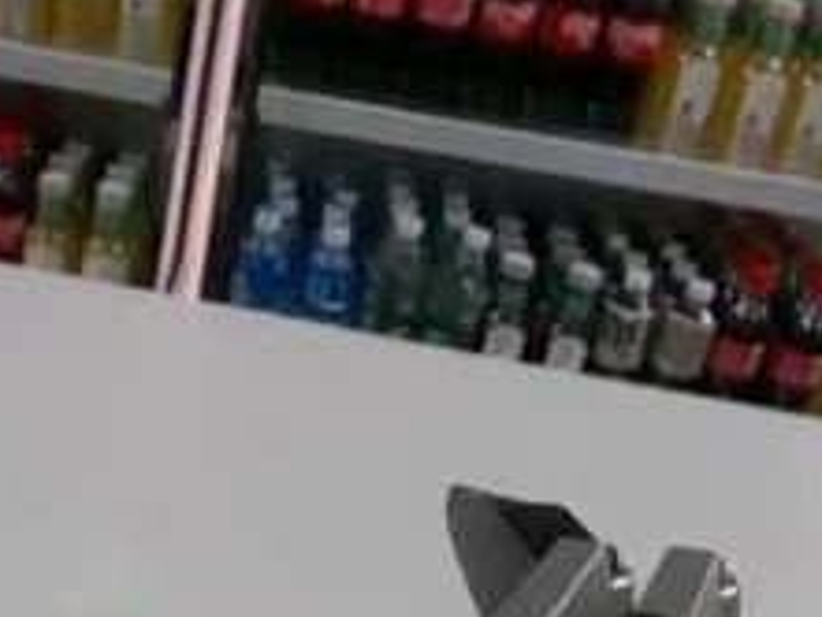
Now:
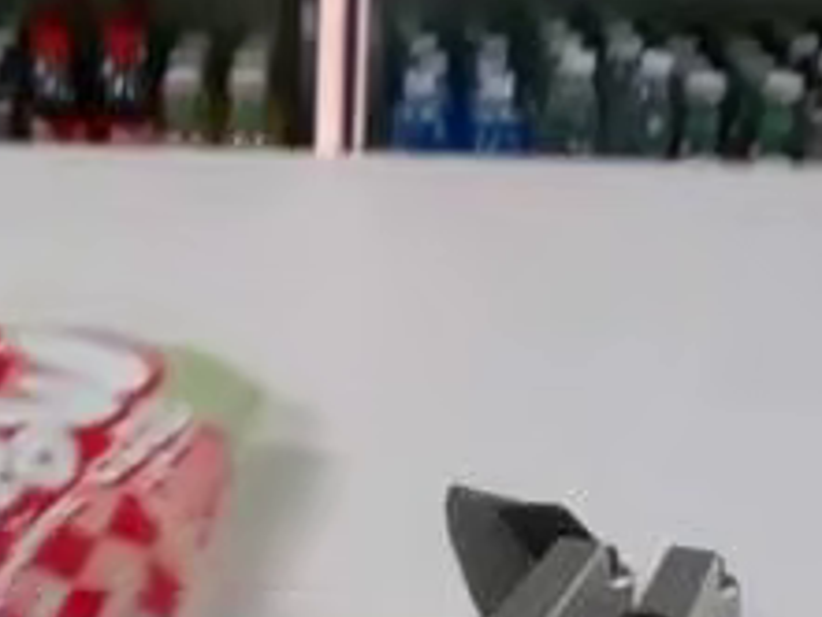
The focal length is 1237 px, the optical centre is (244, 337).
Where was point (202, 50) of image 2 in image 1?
[80, 159]
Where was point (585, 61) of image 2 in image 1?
[416, 224]
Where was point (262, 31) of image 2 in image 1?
[134, 150]
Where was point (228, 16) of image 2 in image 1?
[106, 131]
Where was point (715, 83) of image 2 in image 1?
[527, 263]
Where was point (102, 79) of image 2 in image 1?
out of view
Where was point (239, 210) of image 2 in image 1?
out of view
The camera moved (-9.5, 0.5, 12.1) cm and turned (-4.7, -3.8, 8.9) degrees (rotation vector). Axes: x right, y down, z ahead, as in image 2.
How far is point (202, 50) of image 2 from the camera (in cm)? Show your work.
In image 1: (80, 159)
Lens distortion: small
With the camera's turn undone = (80, 159) rotated by (4.7, 3.8, -8.9) degrees = (127, 78)
Shift in x = 127 - 202 = -75 px
Pixels from centre = 127 - 244 = -117 px
Depth = (focal length * move right - pixels from centre * move ahead) / shift = (1237 * (-9.5) - (-117) * 12.1) / (-75) = (-11751.5 - (-1415.7)) / (-75) = -10335.8 / (-75) = 137.8 cm
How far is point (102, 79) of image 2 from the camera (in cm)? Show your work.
In image 1: out of view, so can't triangulate
Depth by eye ≈ 132.7 cm
